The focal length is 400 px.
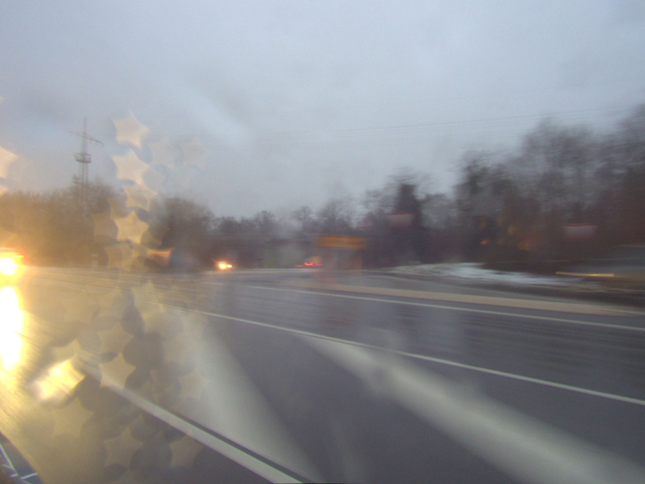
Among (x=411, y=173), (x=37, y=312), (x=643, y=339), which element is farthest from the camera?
(x=411, y=173)

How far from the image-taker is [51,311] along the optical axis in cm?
988

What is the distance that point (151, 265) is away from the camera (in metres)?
37.3

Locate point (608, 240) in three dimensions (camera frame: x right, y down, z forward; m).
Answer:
(11.69, -0.05, 16.67)

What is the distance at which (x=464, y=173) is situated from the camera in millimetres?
39370

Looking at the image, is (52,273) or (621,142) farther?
(52,273)

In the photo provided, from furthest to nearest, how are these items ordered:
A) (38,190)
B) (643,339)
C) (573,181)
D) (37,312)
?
(573,181), (37,312), (643,339), (38,190)

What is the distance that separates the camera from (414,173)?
15751mm

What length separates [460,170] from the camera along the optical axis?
3939 centimetres

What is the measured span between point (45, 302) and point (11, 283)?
5811 millimetres

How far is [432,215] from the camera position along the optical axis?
15.8 meters

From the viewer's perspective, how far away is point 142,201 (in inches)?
2697

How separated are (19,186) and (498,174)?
28.0m

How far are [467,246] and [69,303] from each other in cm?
3520

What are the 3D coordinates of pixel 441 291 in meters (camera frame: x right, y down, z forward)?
(3.13, 1.28, 10.67)

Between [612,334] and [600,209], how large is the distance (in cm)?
1219

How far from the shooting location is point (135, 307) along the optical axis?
10.6 meters

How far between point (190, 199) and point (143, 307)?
33862 millimetres

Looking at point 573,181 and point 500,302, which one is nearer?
point 500,302

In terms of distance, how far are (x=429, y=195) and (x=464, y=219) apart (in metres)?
27.1

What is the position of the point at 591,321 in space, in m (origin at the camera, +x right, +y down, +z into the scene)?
(5.54, 1.59, 8.40)

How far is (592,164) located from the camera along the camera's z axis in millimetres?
16830

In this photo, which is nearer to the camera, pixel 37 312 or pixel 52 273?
pixel 37 312
